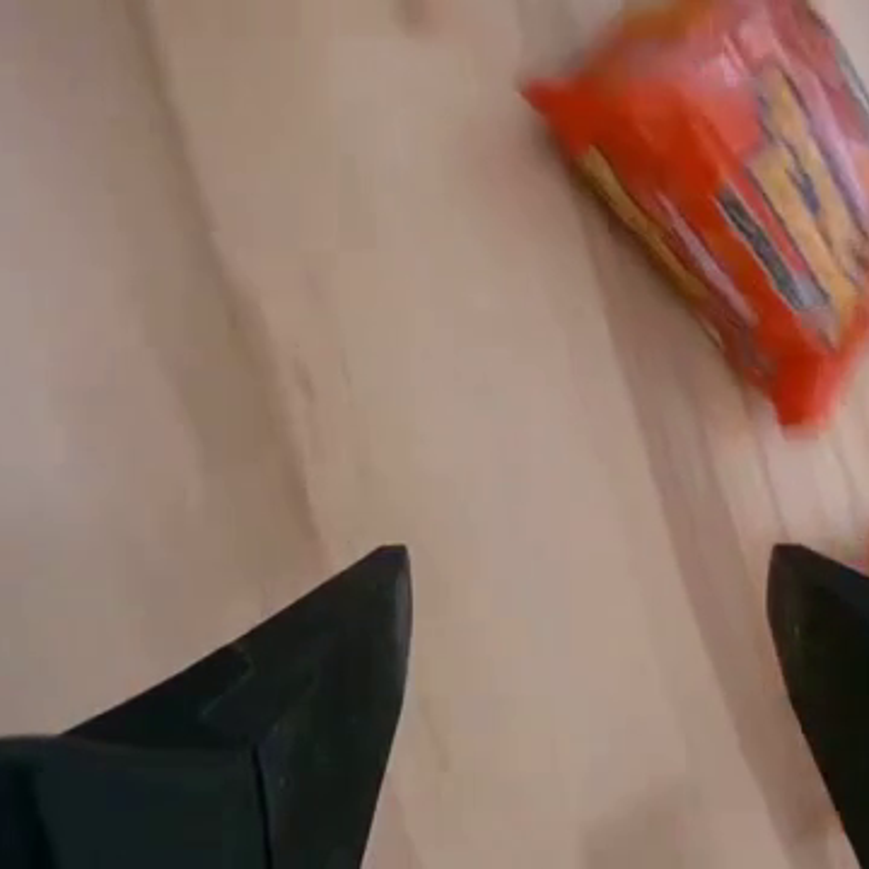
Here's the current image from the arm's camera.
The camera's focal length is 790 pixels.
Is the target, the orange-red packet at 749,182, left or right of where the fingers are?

Right.

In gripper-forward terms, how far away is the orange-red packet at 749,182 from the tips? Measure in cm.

~15.1 cm.

